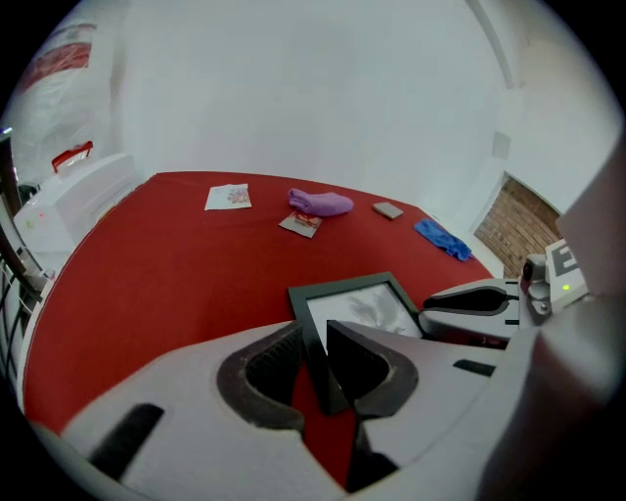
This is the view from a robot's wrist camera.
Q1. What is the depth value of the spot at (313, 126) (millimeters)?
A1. 374 mm

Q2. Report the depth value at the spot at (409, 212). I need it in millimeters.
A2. 569 mm

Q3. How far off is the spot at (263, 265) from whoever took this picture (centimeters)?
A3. 17.4 cm

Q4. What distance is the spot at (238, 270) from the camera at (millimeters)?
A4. 158 mm

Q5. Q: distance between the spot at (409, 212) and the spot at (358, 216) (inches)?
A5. 14.9 in

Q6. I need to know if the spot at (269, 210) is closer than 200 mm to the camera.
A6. No

